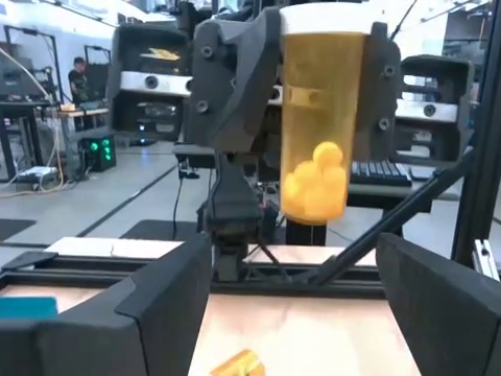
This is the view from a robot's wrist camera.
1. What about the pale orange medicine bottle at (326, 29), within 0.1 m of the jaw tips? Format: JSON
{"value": true}
